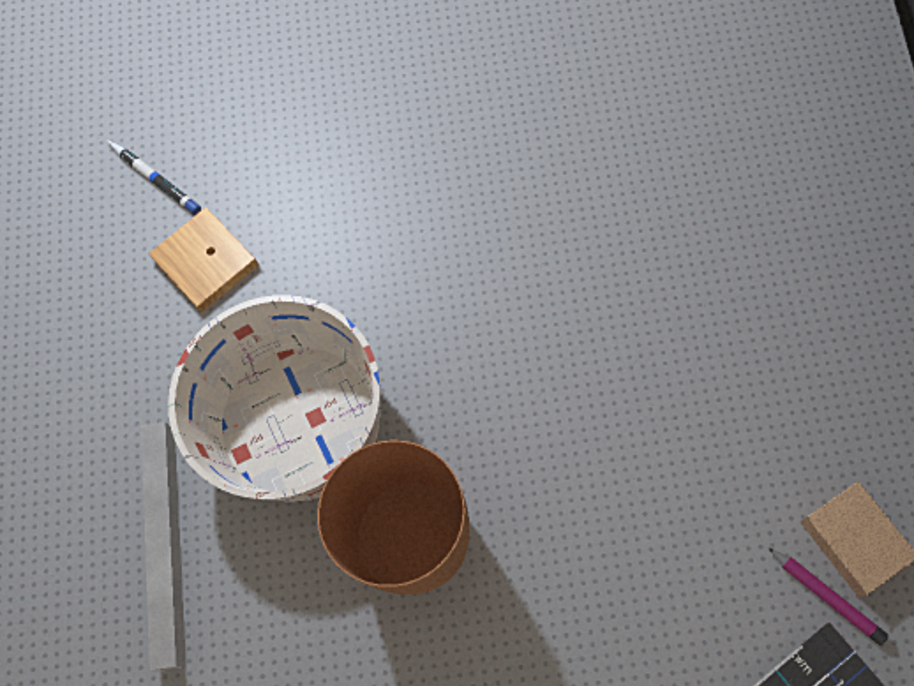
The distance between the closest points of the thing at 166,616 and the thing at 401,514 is 14 centimeters.
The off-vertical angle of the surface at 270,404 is 90°.
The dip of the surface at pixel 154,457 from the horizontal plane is 0°.
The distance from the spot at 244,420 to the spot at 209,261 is 14 centimeters.
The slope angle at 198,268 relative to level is 0°.
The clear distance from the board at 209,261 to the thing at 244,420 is 6 centimeters.
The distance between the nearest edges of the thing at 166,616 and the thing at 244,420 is 3 centimeters.
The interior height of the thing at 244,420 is 7 centimeters.
